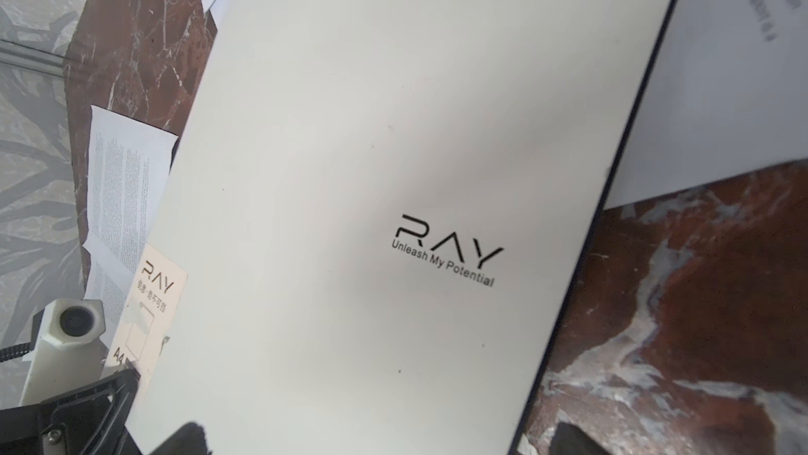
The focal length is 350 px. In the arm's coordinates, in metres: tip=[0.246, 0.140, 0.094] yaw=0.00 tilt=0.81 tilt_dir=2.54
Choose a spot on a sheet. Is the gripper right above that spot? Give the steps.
Sheet: pixel (764, 91)
Going straight down, the gripper lands at: (444, 385)
Gap right in the image ≈ 0.081 m
Gap up in the image ≈ 0.091 m
Image right, in the arm's axes = (cos(yaw), sin(yaw)) = (cos(0.00), sin(0.00)) = (1.000, 0.000)
Image up, in the arm's axes = (-sin(yaw), cos(yaw)) = (0.000, 1.000)
Move = gap right · image right + gap up · image up = 0.081 · (1.000, 0.000) + 0.091 · (0.000, 1.000) = (0.081, 0.091) m
Target = tip + move = (0.246, 0.140) + (0.081, 0.091) = (0.327, 0.231) m
Distance to move = √(0.081² + 0.091²) = 0.122 m
Lined up (within 0.02 m)? 0.122 ≥ 0.02, so no
